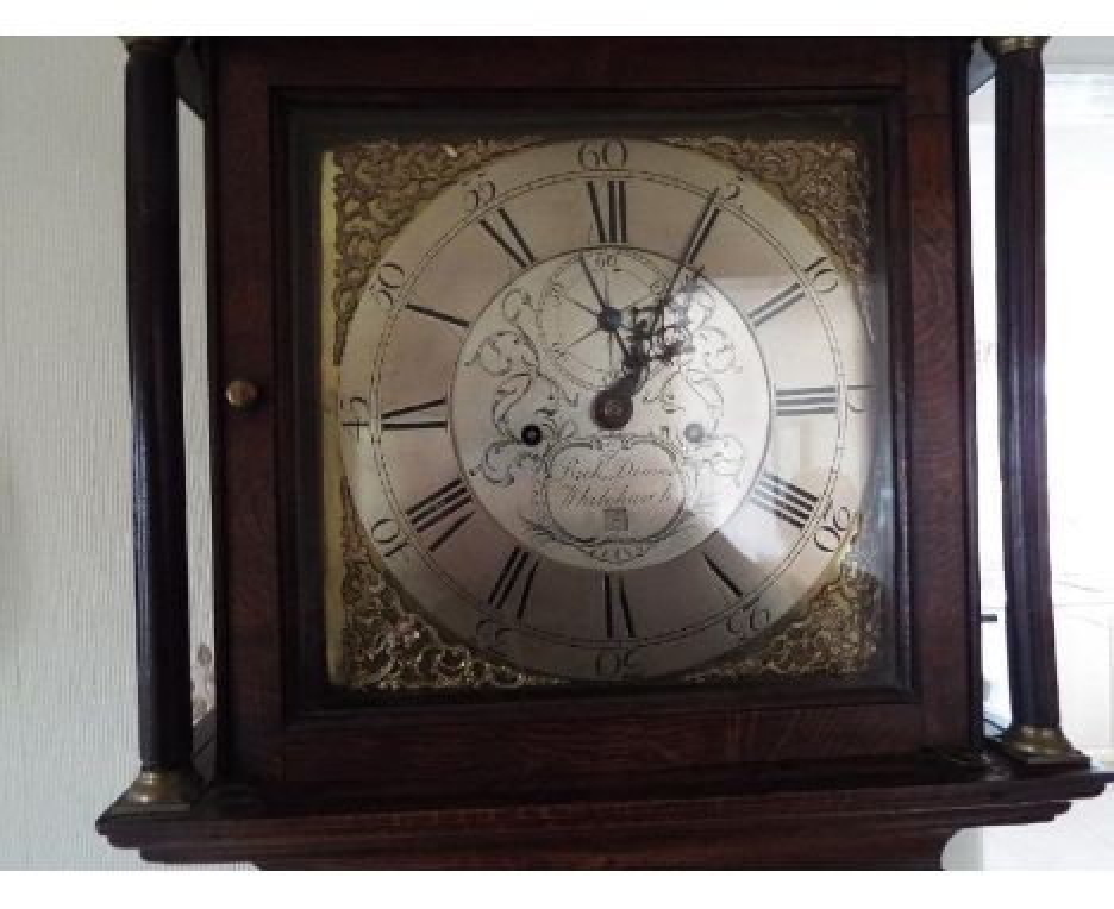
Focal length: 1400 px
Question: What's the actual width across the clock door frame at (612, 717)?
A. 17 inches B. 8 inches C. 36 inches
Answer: A. 17 inches

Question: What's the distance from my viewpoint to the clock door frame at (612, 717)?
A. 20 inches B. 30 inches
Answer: B. 30 inches

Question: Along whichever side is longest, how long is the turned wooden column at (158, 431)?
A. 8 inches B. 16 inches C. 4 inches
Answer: B. 16 inches

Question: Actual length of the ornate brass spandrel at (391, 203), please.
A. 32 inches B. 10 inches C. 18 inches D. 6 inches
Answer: D. 6 inches

